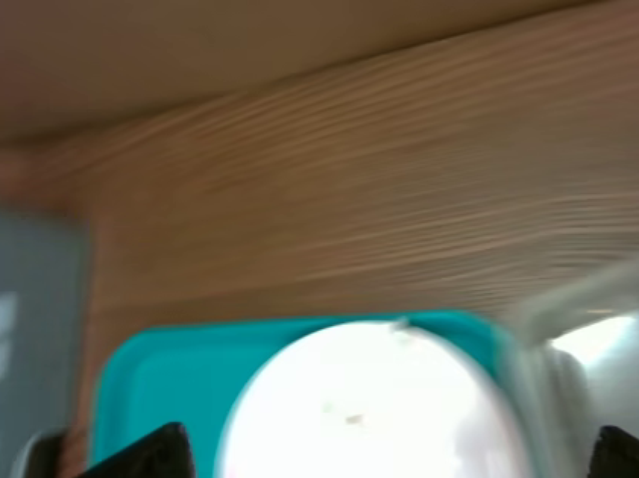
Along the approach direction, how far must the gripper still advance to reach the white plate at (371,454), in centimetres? 14.9 cm
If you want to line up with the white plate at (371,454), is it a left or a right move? left
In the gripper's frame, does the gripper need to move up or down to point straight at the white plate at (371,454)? down
